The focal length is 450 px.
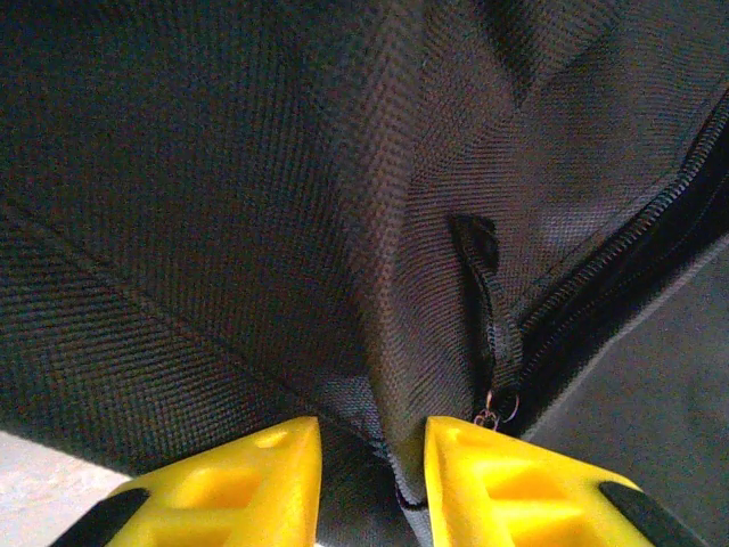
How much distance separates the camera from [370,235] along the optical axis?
7.9cm

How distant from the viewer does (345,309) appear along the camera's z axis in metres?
0.089

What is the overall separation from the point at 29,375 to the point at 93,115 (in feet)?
0.121

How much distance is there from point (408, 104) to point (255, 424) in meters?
0.063

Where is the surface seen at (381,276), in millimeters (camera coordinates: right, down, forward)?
(3, 1, 83)

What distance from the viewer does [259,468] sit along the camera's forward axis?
71mm

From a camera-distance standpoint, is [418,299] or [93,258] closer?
[93,258]

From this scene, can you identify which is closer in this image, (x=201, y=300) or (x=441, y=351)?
(x=201, y=300)

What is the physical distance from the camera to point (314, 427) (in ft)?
0.280

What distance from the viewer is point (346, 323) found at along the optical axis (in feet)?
0.297

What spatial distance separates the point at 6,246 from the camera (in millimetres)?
58

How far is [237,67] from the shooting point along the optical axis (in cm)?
6.5

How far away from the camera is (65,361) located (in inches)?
2.47

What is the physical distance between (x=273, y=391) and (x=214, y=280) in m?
0.025

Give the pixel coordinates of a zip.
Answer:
[621, 268]

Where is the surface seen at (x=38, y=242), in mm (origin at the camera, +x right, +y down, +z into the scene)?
(-44, -4, 60)

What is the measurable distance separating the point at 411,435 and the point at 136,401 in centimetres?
5.6

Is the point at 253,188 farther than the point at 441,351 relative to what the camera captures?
No
